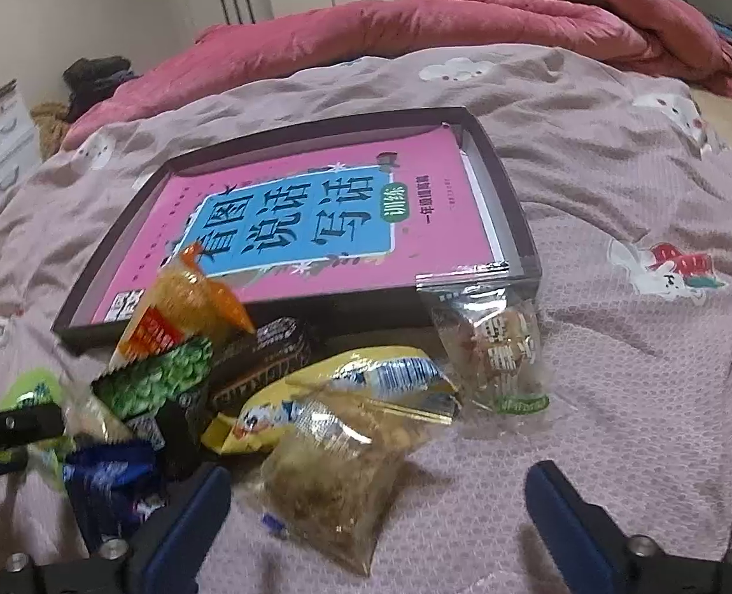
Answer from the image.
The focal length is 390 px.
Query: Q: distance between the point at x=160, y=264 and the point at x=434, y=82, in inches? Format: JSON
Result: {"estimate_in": 14}
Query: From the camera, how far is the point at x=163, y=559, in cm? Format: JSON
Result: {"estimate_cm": 6}
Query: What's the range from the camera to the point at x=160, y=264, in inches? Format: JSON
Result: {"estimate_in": 11}
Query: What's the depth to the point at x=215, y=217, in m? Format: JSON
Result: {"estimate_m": 0.31}
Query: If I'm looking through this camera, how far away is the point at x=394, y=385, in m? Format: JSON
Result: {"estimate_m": 0.16}
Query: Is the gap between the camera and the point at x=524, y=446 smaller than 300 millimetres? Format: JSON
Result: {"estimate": true}
